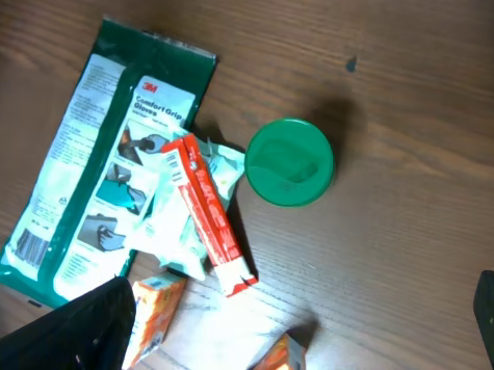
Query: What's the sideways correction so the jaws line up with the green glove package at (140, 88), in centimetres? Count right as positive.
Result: -16.2
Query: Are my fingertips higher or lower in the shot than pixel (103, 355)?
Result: higher
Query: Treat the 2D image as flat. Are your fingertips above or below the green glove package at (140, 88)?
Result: below
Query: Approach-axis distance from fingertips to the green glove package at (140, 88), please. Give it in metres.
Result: 0.275
